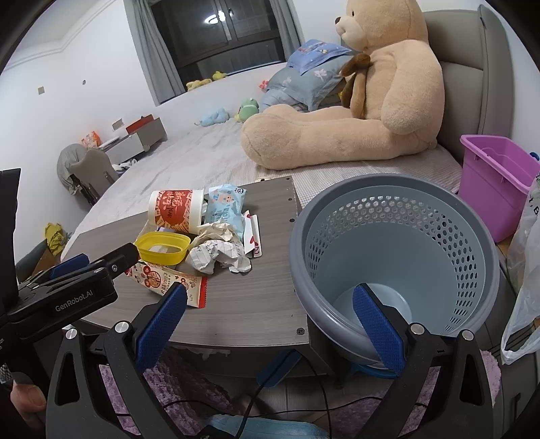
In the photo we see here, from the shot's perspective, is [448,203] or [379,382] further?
[379,382]

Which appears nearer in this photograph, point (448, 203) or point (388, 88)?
point (448, 203)

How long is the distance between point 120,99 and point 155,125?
1.941 ft

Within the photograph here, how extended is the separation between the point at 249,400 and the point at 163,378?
349 millimetres

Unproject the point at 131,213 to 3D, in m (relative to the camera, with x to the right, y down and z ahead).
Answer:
(-0.565, -0.051, 0.708)

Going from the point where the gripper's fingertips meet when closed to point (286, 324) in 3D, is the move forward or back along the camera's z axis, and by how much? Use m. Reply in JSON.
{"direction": "forward", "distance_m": 0.059}

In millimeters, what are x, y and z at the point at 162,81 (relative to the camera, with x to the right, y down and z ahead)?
(-1053, -1416, 1447)

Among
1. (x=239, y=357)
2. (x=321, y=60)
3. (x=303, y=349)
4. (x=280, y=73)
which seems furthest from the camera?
(x=280, y=73)

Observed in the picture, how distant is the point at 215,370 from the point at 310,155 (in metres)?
0.649

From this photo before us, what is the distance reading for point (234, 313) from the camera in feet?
0.690

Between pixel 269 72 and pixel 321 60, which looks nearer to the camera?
pixel 321 60

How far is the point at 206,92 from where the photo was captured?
4.902ft

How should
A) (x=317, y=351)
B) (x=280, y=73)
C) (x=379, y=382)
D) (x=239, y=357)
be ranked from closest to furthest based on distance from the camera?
(x=317, y=351)
(x=239, y=357)
(x=379, y=382)
(x=280, y=73)

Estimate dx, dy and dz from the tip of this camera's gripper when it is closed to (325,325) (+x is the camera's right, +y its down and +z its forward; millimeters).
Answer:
(44, 44, 23)

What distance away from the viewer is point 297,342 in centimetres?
17.2

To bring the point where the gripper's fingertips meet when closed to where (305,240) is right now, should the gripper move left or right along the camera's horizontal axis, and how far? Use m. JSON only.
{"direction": "right", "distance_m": 0.038}

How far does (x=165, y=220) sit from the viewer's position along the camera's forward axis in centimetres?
26.7

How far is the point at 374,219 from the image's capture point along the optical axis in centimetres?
32.0

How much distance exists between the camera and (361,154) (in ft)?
1.749

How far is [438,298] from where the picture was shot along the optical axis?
9.12 inches

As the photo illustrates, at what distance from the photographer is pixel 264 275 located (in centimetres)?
24.1

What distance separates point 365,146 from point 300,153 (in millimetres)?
190

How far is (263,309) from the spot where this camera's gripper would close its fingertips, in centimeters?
9.4

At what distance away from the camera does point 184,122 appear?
1658mm

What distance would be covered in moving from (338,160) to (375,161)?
11.9 centimetres

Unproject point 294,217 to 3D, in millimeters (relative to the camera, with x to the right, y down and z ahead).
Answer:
(35, -13, 304)

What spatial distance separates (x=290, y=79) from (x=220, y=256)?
43.61 inches
